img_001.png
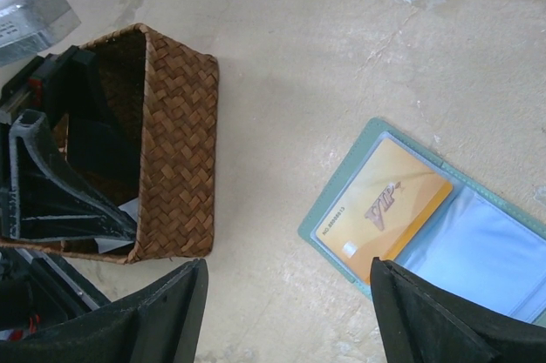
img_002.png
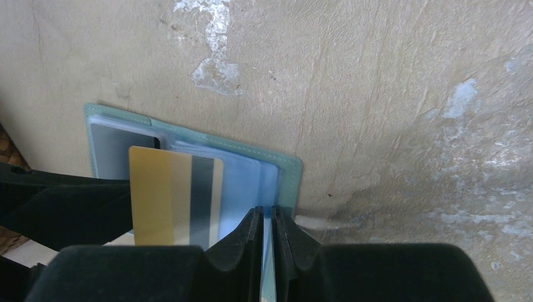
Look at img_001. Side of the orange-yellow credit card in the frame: right.
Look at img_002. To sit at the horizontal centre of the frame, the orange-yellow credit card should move right.
